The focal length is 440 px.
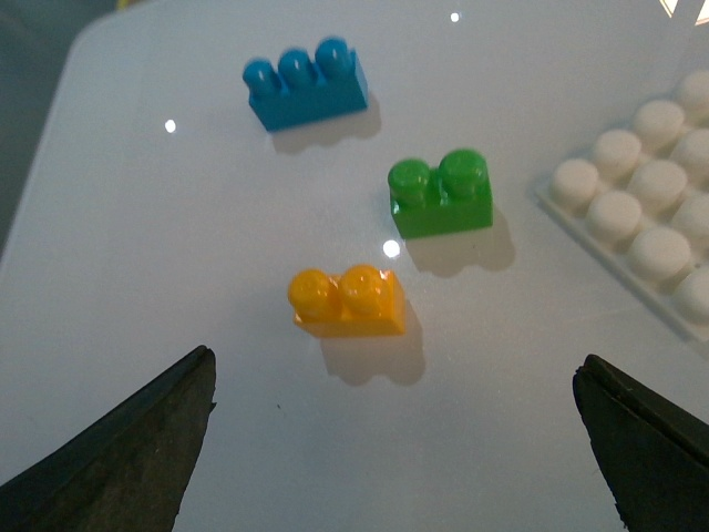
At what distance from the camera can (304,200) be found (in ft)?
1.21

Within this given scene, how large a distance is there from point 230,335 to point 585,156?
0.932 ft

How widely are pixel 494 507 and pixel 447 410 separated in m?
0.06

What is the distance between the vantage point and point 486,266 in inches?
11.67

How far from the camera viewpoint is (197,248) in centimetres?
38.1

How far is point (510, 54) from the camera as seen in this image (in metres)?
0.37

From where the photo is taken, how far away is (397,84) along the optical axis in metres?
0.39

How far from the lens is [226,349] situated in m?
0.33

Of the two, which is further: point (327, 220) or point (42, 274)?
point (42, 274)

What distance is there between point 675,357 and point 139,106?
545mm

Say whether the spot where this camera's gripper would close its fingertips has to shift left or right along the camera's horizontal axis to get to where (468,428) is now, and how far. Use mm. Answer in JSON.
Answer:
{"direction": "right", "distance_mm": 59}

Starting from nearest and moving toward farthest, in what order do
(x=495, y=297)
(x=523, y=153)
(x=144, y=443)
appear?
(x=144, y=443)
(x=495, y=297)
(x=523, y=153)

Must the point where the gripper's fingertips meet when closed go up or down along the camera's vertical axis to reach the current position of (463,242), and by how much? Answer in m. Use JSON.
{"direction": "up", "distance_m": 0.042}

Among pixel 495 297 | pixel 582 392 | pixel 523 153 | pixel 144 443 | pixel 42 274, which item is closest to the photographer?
pixel 144 443

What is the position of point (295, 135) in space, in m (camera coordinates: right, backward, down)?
(-0.053, -0.401, -0.124)

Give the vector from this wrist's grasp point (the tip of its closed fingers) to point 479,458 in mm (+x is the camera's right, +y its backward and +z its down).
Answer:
(63, -150, 85)

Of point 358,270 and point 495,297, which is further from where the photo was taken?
point 495,297

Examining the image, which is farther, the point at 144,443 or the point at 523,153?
the point at 523,153

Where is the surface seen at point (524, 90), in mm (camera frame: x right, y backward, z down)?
(136, -348, -144)

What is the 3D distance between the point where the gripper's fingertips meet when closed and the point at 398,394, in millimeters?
188

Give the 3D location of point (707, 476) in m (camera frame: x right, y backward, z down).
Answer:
(0.054, -0.068, 0.031)

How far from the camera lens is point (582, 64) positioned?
342 millimetres

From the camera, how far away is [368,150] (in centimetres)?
36.9

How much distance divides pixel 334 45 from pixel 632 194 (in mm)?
235

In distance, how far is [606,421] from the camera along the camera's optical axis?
0.09 meters

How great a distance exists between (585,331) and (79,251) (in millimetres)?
441

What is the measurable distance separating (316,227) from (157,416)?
282mm
